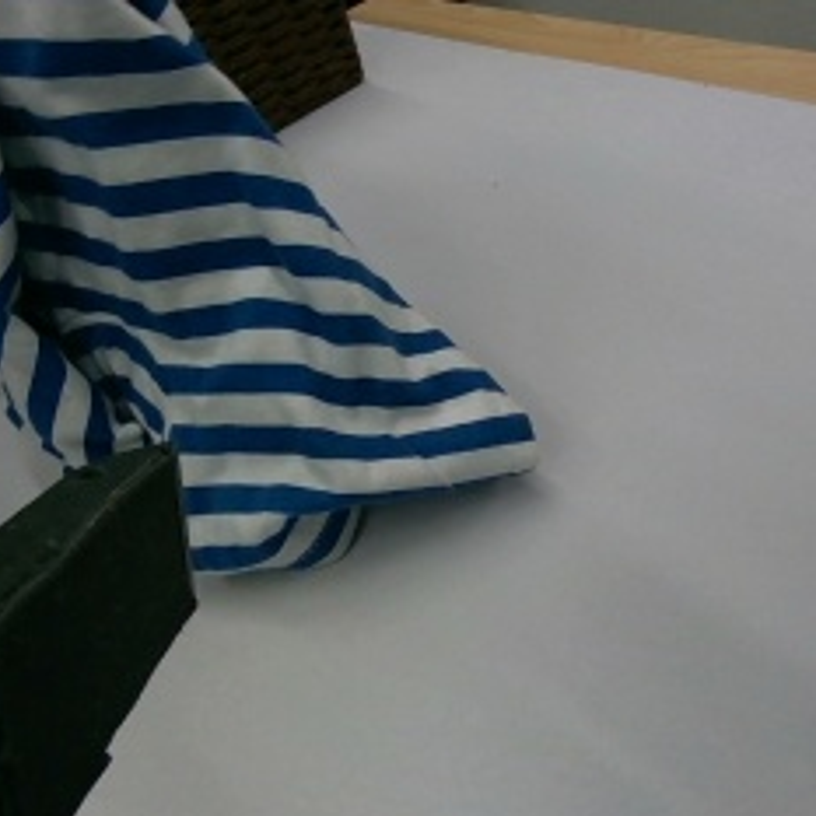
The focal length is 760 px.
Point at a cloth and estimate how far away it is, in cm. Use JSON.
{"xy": [229, 330], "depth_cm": 23.4}
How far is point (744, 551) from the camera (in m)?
0.221
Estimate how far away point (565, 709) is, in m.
0.200
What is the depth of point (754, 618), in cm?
20.7
